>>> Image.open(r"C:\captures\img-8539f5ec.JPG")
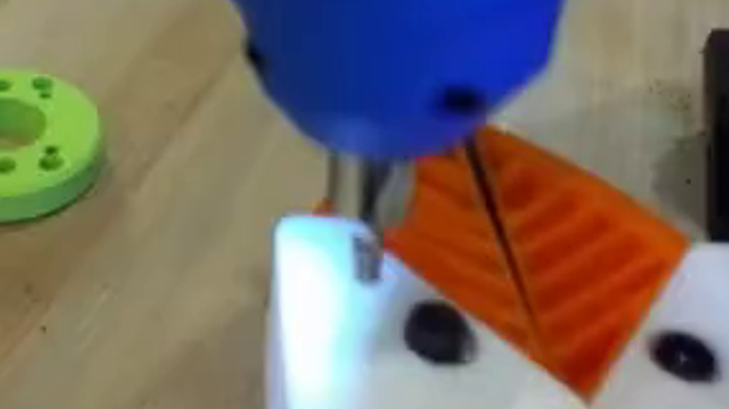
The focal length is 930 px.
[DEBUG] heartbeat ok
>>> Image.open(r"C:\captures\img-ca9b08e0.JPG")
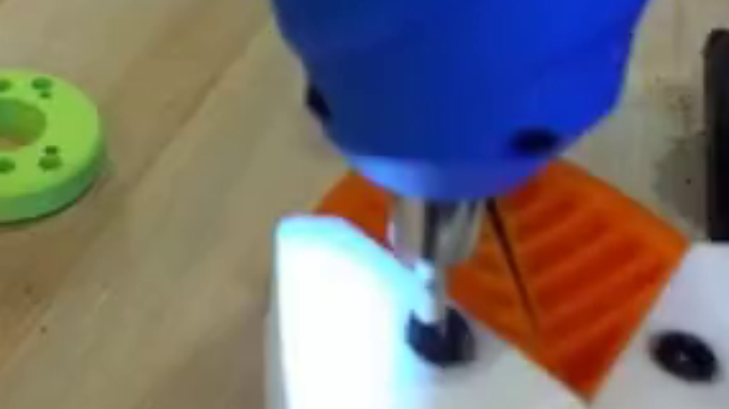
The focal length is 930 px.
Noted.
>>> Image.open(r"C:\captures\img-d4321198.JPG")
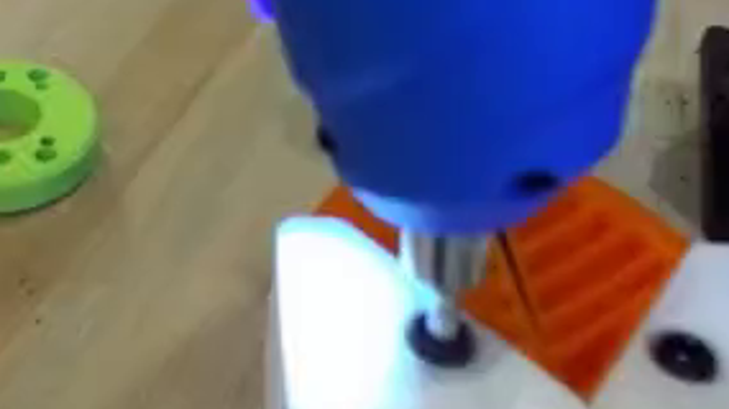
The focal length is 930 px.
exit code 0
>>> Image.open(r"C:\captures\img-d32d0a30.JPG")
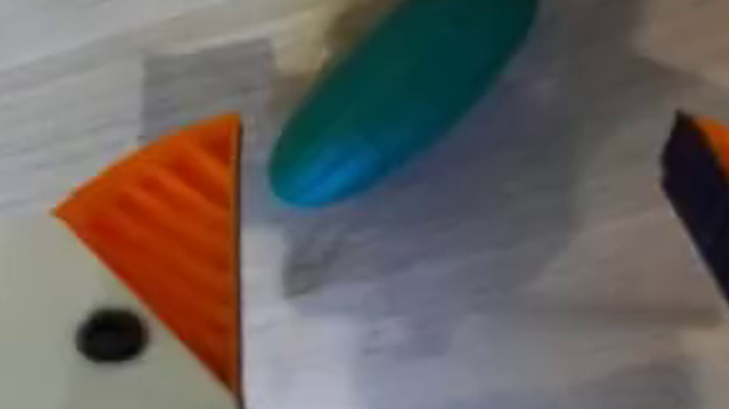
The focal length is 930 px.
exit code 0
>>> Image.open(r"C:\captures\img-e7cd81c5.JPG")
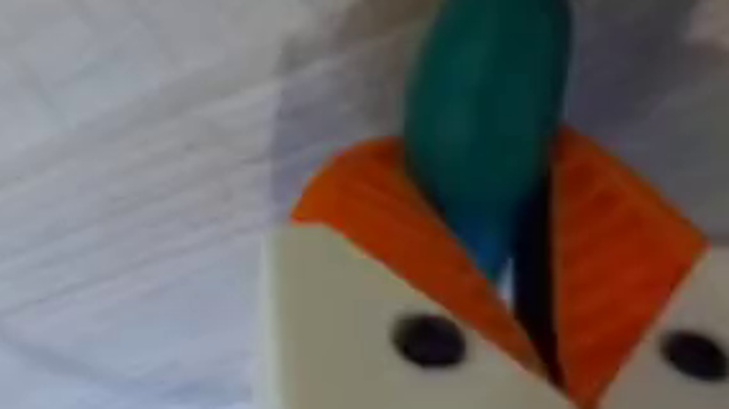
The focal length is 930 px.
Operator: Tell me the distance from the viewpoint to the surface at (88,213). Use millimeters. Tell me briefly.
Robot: It's roughly 234 mm from the lens.
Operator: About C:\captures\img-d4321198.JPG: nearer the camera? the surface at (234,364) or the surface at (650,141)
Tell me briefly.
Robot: The surface at (234,364) is the nearer one.
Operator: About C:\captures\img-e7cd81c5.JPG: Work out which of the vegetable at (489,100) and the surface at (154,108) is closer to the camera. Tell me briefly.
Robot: That would be the vegetable at (489,100).
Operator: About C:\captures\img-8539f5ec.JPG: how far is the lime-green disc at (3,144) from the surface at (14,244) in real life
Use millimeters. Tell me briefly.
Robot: They're about 59 mm apart.
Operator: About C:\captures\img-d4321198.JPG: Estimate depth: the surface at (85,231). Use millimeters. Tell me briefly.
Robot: It's roughly 375 mm from the lens.
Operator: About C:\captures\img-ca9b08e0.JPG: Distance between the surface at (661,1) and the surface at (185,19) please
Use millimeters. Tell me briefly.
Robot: I'd say 317 mm.
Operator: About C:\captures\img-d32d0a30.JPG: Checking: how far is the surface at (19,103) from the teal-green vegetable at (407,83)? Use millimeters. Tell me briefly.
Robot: About 119 mm apart.
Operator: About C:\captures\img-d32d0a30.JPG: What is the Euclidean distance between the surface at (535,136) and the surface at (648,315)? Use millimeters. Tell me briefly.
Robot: Somewhere around 62 mm.
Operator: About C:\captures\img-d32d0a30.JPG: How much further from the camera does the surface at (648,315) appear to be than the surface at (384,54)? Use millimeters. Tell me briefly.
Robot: The gap is 51 mm.
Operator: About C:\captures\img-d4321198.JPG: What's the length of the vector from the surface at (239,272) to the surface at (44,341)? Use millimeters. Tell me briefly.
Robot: Straight line: 82 mm.
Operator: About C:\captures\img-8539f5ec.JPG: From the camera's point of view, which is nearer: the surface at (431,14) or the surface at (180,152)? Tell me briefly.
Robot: It's the surface at (431,14).
